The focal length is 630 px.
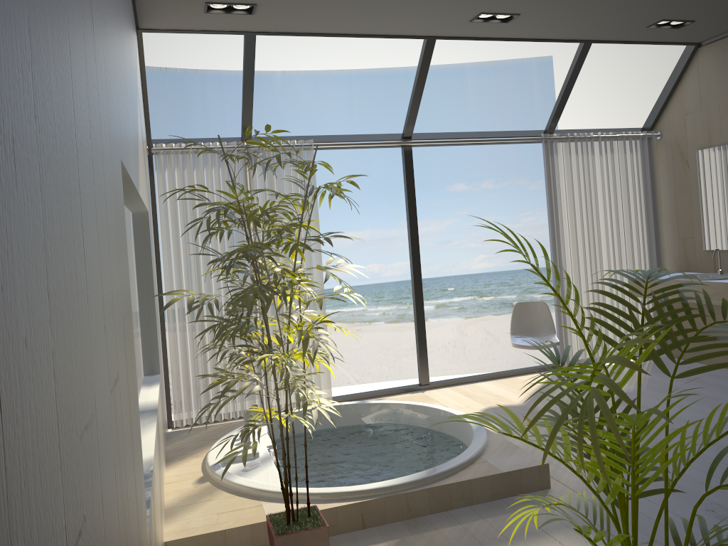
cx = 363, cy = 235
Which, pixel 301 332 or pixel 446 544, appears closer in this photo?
pixel 301 332

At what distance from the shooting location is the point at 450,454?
3.64 m

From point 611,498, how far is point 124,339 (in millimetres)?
1146

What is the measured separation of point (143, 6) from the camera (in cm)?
368

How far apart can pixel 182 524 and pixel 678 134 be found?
16.9 feet

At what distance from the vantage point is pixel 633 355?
136 cm

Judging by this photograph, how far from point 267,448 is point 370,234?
12.2 meters

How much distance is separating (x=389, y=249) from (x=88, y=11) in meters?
14.8

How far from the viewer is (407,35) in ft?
15.1

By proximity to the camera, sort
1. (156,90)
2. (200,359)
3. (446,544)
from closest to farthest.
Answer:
1. (446,544)
2. (200,359)
3. (156,90)

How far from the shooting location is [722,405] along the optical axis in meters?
4.24

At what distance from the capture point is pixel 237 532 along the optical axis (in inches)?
105

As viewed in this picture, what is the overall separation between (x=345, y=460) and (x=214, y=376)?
166cm

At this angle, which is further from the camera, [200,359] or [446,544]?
[200,359]

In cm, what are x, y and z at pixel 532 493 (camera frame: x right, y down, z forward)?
(82, 126, 307)

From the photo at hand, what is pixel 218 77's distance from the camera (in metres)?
14.9

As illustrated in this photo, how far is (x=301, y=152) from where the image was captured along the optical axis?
491cm

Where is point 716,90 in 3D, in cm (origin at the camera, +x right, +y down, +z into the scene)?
(295, -121, 527)

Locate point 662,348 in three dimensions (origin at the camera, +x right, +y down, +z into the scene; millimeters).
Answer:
(733, 279, 1547)

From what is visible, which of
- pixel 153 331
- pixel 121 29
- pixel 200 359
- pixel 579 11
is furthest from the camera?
pixel 200 359

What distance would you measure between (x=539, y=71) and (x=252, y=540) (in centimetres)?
1510

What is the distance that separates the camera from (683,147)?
564 centimetres

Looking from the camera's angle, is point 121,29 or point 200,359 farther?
point 200,359
